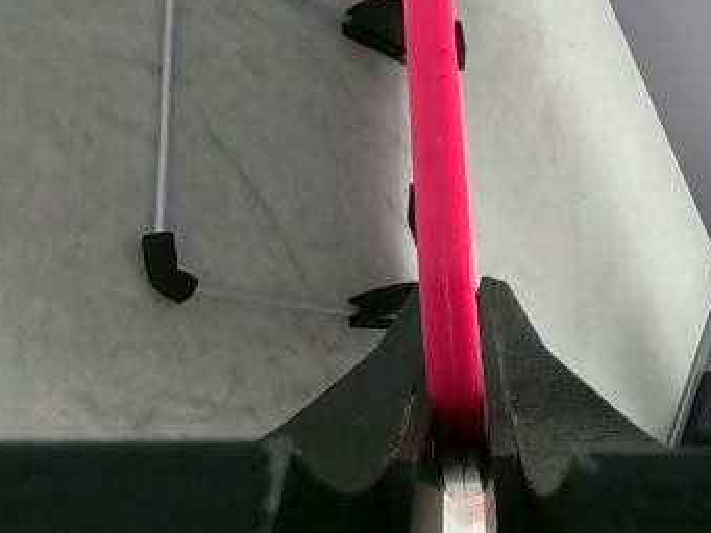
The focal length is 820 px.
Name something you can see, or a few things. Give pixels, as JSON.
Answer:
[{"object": "wire stand", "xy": [167, 109]}]

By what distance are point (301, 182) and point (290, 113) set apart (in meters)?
0.03

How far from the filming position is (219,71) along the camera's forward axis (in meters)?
0.34

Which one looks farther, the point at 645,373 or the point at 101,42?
the point at 645,373

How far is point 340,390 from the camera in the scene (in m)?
0.10

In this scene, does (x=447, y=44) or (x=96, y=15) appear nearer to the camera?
(x=447, y=44)

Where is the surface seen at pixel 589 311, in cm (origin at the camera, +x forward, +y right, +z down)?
(54.0, 15.7, 3.0)

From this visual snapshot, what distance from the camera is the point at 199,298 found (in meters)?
0.31

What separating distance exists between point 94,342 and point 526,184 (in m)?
0.32

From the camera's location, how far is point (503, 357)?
0.340 ft

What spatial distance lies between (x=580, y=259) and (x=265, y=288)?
0.29 meters

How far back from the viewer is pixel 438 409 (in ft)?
0.31

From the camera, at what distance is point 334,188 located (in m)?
0.38

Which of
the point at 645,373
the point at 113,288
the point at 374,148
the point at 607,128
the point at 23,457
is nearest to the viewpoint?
the point at 23,457

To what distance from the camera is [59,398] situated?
0.864 feet

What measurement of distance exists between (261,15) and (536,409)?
312mm

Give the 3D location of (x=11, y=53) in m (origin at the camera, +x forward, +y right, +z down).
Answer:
(0.276, -0.110, -0.069)

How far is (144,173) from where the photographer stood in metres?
0.30
